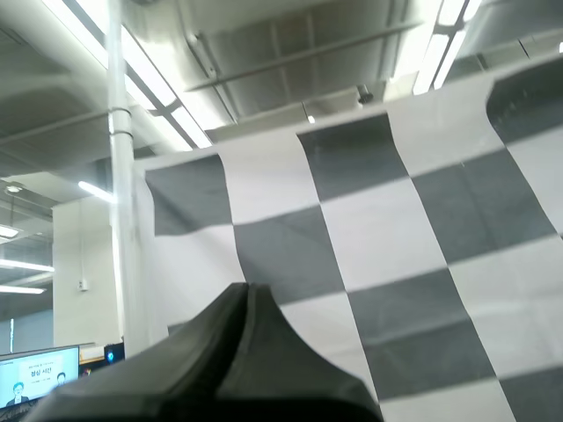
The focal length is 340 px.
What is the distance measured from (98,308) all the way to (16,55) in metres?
3.01

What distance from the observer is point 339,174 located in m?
0.61

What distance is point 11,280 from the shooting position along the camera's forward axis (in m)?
4.88

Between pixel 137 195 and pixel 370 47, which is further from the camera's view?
pixel 370 47

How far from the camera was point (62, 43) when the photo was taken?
2.11m

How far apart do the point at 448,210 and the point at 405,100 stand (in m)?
0.21

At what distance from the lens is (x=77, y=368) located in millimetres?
3479

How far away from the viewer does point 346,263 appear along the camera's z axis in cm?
54.5

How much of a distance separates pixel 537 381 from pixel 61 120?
129.69 inches

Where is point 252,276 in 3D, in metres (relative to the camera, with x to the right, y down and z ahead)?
(-0.057, 0.109, 0.562)

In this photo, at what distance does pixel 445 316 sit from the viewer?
0.49 m

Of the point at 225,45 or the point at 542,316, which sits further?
the point at 225,45

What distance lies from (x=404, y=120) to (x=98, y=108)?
9.138 feet

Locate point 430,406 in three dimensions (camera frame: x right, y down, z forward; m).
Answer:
(0.189, 0.260, 0.447)

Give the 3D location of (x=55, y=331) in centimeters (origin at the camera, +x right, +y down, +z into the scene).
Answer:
(-287.3, 149.8, 419.4)

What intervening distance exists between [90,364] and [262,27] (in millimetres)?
3704

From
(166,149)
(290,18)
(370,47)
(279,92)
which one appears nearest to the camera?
(290,18)

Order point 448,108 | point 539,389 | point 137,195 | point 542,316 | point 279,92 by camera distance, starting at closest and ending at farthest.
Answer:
point 539,389 → point 542,316 → point 448,108 → point 137,195 → point 279,92

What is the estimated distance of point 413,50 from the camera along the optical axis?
256.6 cm

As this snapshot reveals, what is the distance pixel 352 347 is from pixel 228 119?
2687 mm

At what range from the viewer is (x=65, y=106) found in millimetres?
2612

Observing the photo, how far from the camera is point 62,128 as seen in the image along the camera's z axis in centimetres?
284.4
